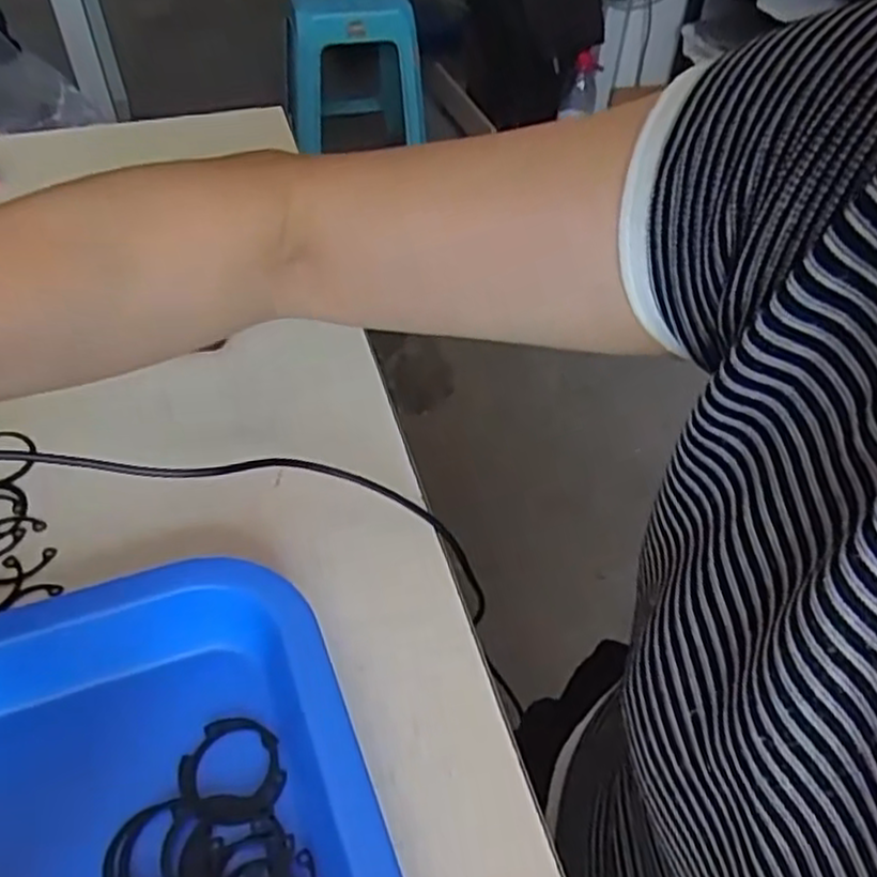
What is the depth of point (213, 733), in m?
0.289
